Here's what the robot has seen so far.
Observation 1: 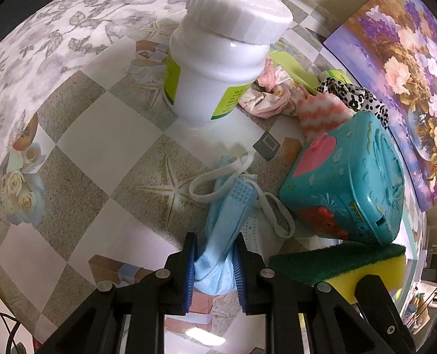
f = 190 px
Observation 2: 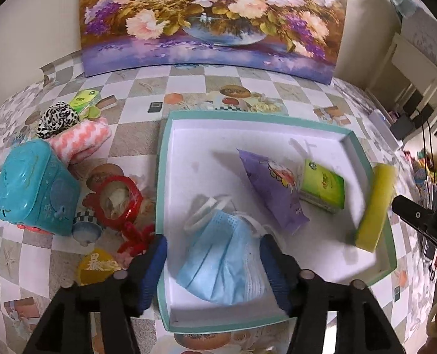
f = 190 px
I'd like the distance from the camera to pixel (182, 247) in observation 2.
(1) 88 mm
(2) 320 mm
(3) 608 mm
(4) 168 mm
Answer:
4
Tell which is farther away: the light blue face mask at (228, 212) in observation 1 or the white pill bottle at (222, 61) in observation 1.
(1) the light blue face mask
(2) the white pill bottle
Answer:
1
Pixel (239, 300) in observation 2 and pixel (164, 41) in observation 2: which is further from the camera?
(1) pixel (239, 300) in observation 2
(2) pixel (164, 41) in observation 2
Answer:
2
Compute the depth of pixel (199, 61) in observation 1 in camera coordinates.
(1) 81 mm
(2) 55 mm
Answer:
1
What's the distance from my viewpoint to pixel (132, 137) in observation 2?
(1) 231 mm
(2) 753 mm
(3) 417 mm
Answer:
1
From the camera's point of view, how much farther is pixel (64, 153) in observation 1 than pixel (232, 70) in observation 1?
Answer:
22 mm
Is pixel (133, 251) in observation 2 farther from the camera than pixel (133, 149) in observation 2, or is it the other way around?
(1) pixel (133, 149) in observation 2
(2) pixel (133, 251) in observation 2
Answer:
1
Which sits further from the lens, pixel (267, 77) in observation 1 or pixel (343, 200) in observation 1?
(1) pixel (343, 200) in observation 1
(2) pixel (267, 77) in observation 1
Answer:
2
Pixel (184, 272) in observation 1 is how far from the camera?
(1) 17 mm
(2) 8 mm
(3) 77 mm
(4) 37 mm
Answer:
3
